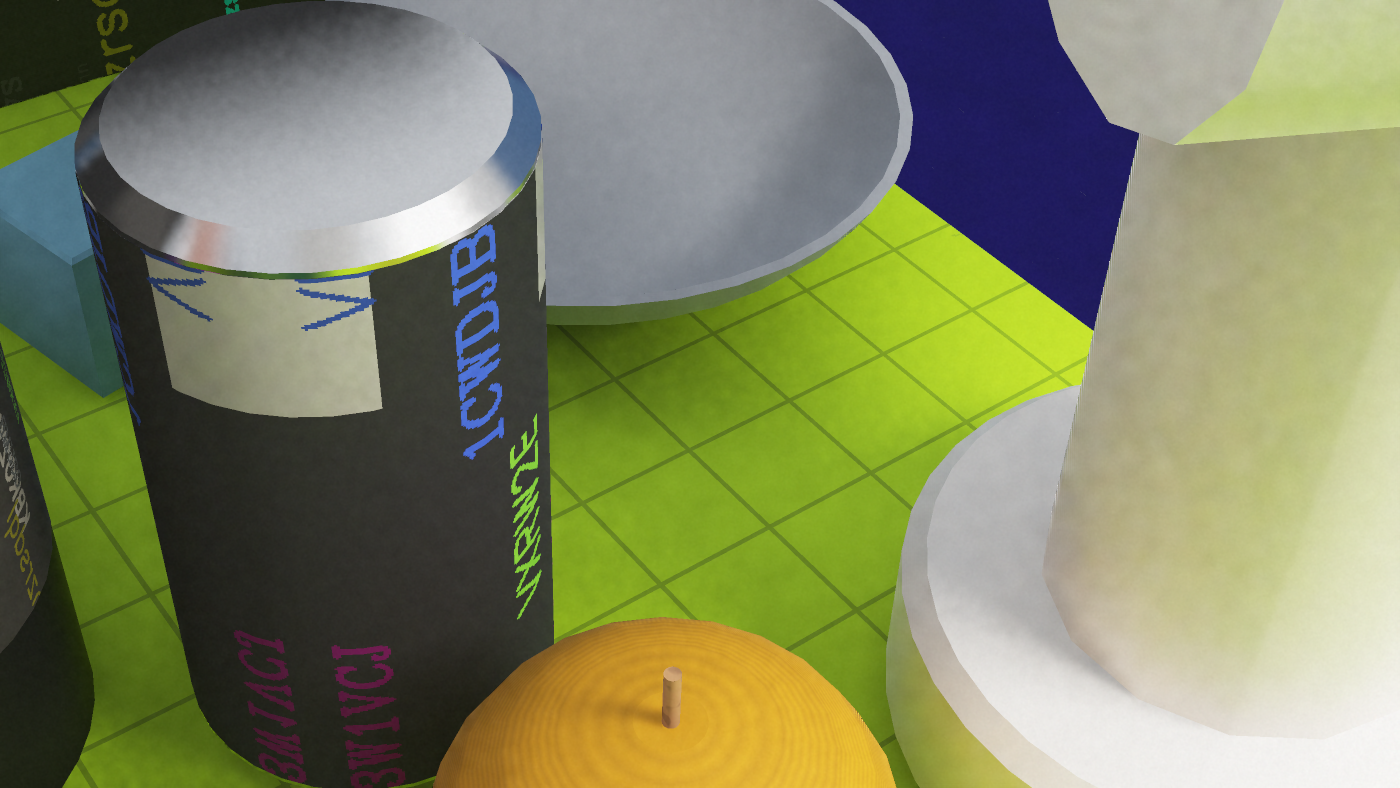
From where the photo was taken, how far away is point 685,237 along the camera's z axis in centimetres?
44.2

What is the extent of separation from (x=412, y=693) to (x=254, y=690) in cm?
2.6

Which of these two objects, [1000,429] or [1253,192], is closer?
[1253,192]

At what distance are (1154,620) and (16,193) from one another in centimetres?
24.5

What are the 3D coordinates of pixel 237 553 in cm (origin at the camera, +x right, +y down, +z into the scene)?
(-7.0, 2.4, 28.6)

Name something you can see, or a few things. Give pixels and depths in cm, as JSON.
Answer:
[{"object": "can", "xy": [333, 372], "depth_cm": 25.9}]

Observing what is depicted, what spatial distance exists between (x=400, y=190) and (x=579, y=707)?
75 mm

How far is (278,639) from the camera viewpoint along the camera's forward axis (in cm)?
29.8

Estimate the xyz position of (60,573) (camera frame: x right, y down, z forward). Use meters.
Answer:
(-0.109, 0.031, 0.321)

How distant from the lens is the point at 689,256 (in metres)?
0.437

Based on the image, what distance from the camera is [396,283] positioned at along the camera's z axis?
25.3 cm

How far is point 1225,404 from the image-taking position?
26.2cm

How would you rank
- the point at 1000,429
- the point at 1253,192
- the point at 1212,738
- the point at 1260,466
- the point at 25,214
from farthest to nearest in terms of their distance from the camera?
the point at 25,214 > the point at 1000,429 > the point at 1212,738 > the point at 1260,466 > the point at 1253,192

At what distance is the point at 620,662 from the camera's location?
0.880 feet

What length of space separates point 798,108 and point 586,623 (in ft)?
0.541

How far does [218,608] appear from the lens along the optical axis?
0.299 m

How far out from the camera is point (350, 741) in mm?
314

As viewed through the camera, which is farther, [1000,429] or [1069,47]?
[1000,429]
